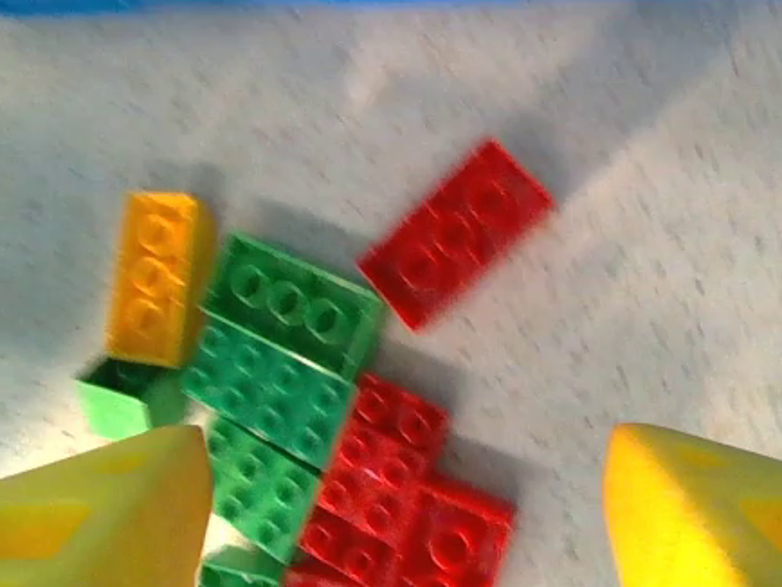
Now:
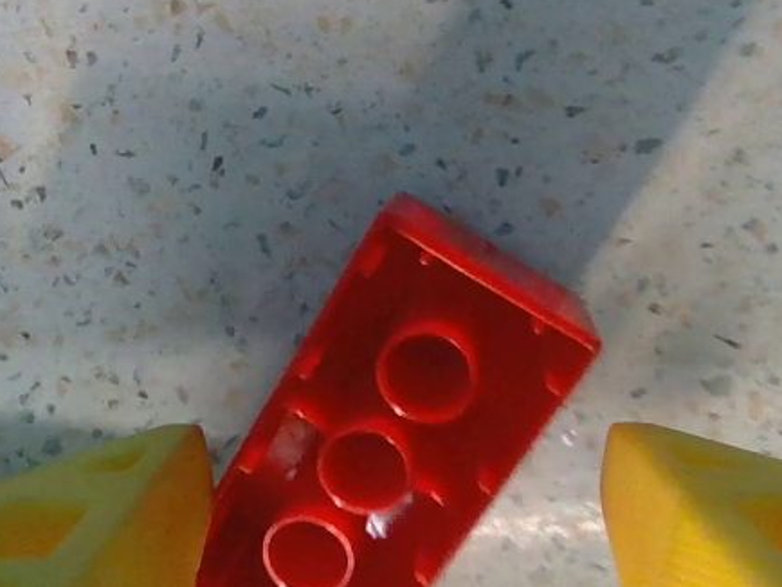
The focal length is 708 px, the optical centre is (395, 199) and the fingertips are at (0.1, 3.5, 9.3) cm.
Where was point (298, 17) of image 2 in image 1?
[479, 76]
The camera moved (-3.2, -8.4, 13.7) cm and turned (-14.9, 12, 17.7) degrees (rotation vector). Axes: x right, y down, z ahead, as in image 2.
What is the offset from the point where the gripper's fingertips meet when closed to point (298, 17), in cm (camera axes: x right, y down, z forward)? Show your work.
Same point in image 1: (479, 76)
Lens distortion: small
Without the rotation = (479, 76) rotated by (14.9, -12, -17.7) degrees = (257, -124)
Parallax in y = -124 − 17 = -141 px
Pixels from centre = -124 − 199 = -323 px
Depth = (focal length × move down − pixels from centre × move ahead) ÷ parallax = (708 × (-8.4) − (-323) × 13.7) ÷ (-141) = (-5947.2 − (-4425.1)) ÷ (-141) = -1522.1 ÷ (-141) = 10.8 cm
Right of the camera = (x − centre x) × depth ÷ focal length = (298 − 395) × 10.8 ÷ 708 = -1.5 cm
Down from the camera = (y − centre y) × depth ÷ focal length = (17 − 199) × 10.8 ÷ 708 = -2.8 cm
From the fingertips = (right, down, depth) − fingertips = (-1.5, -2.8, 10.8) − (0.1, 3.5, 9.3) = (-1.6, -6.3, 1.5) cm
Between the fingers? no
